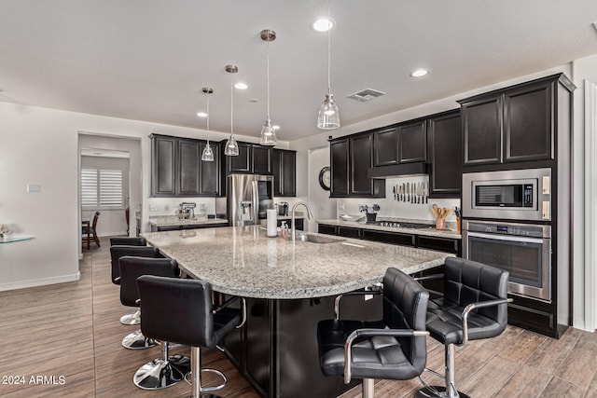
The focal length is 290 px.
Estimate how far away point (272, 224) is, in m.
3.141
